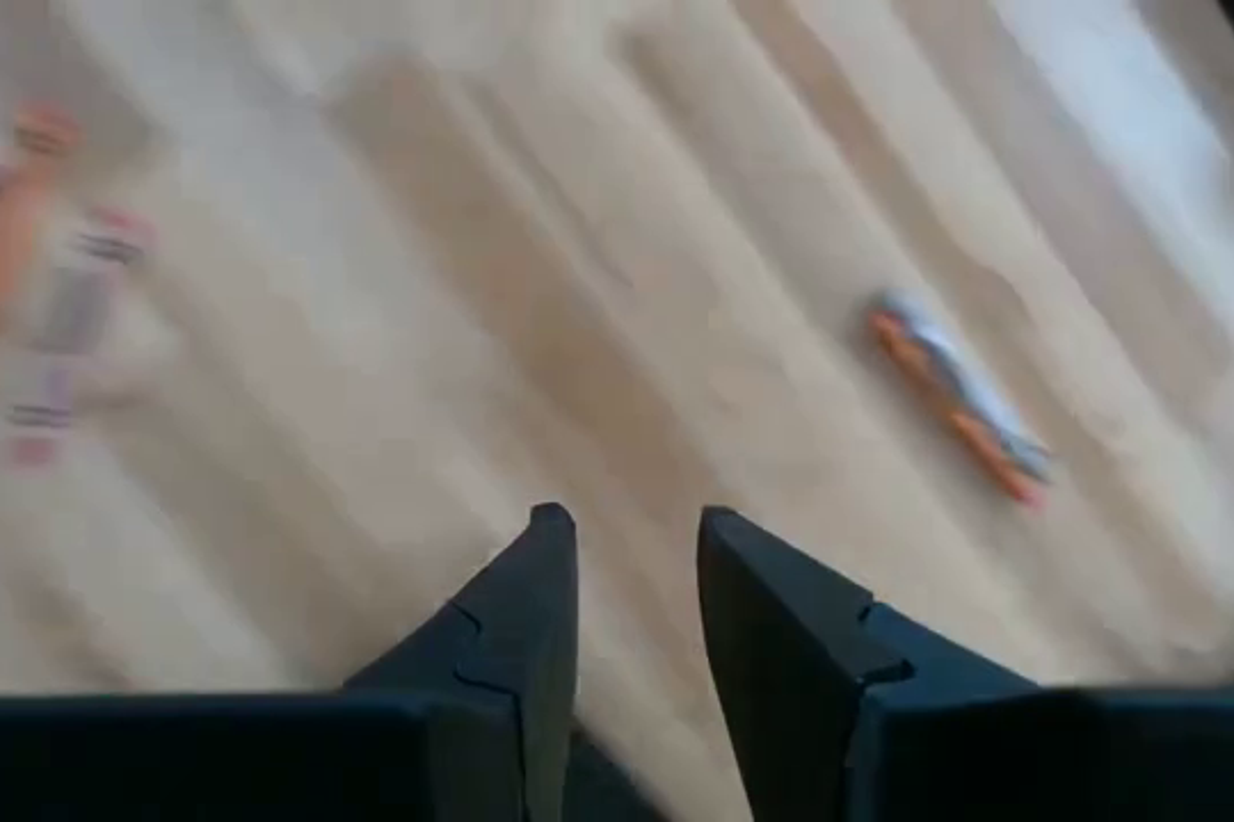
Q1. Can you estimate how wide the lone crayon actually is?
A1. 2.4 cm

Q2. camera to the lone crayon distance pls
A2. 26.9 cm

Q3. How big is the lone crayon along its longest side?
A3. 9.6 cm

